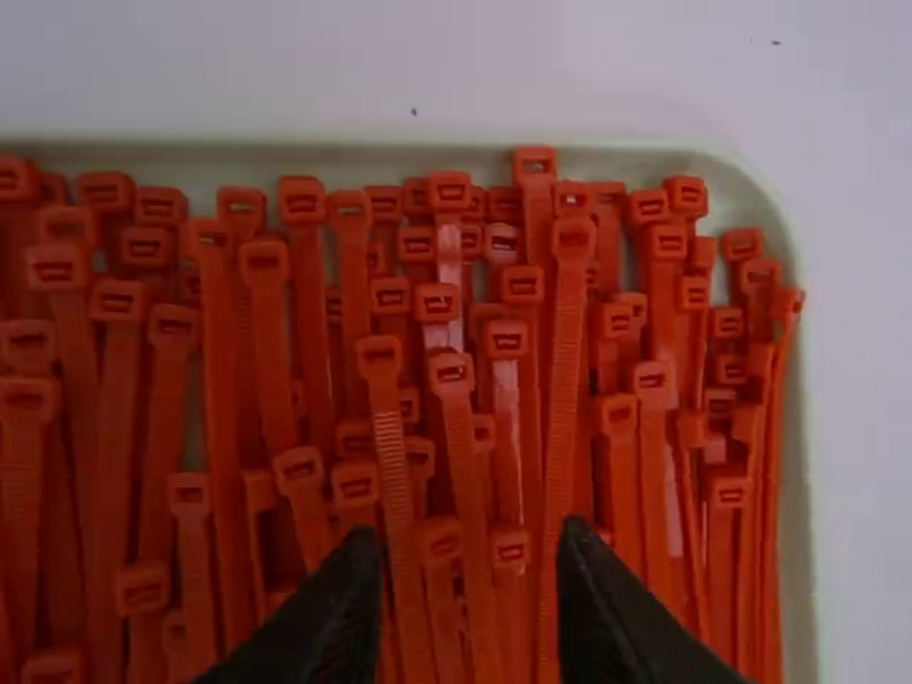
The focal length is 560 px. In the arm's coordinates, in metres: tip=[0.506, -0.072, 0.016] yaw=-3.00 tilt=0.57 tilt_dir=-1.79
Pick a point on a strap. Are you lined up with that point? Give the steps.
Strap: pixel (451, 374)
Going straight down, the gripper lands at: (447, 519)
Gap right in the image ~ 0.001 m
Gap up in the image ~ 0.031 m
Image right, in the arm's axes = (cos(yaw), sin(yaw)) = (cos(-3.00), sin(-3.00)) = (-0.990, -0.141)
Image up, in the arm's axes = (-sin(yaw), cos(yaw)) = (0.141, -0.990)
Move = gap right * image right + gap up * image up = 0.001 * (-0.990, -0.141) + 0.031 * (0.141, -0.990) = (0.003, -0.031) m
Target = tip + move = (0.506, -0.072) + (0.003, -0.031) = (0.509, -0.103) m
Length of the move = sqrt(0.003**2 + (-0.031)**2) = 0.031 m
Lined up (within 0.02 m)? 0.031 >= 0.02, so no
